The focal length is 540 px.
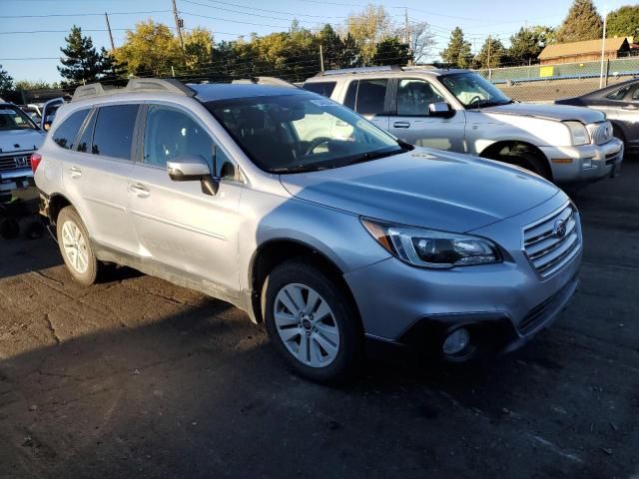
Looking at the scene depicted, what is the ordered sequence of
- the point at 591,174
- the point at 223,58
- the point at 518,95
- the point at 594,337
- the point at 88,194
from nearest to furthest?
the point at 594,337, the point at 88,194, the point at 591,174, the point at 518,95, the point at 223,58

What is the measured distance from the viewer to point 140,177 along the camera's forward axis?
4.15 metres

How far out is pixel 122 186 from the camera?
4.32 metres

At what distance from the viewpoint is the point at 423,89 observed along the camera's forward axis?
25.0 feet

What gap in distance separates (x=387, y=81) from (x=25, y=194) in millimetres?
5689

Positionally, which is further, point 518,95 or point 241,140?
point 518,95

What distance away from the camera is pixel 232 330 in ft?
13.6

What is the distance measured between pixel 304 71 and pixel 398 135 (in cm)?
6183

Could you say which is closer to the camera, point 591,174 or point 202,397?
point 202,397

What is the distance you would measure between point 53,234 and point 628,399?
5287 mm

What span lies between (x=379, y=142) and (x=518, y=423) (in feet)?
7.76

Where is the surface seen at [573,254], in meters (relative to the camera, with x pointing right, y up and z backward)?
(1.55, -0.09, -3.29)

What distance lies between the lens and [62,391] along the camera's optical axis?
11.3 feet

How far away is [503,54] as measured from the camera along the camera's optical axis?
79625 mm

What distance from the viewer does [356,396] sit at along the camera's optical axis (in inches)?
125

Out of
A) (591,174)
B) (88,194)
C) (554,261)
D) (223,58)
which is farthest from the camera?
(223,58)

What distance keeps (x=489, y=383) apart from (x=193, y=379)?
186 cm

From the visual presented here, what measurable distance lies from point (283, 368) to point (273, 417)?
1.73 feet

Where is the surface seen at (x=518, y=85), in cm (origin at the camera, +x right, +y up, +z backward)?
(1163, 901, -3150)

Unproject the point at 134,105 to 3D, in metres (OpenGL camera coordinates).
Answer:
(-1.51, 1.10, -4.41)

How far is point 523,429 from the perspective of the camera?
280 centimetres

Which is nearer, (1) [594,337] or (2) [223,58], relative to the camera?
(1) [594,337]

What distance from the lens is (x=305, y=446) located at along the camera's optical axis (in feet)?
9.12
